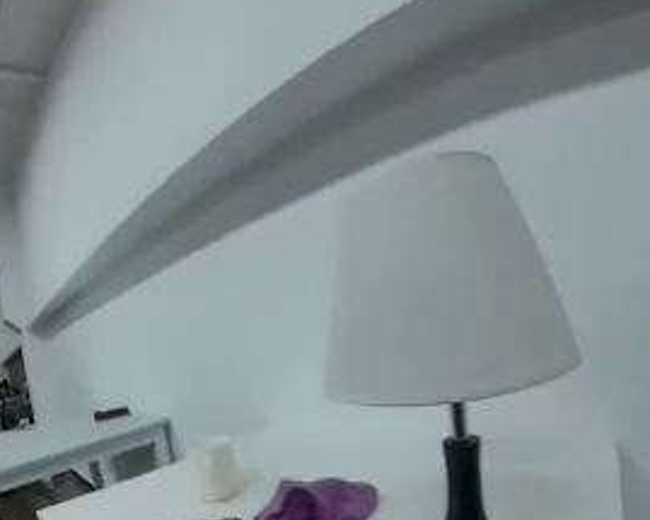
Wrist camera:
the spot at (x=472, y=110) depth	0.61 m
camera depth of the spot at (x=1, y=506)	1.80 m
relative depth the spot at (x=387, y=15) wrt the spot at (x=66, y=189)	-1.08 m
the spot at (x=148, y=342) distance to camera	1.32 m
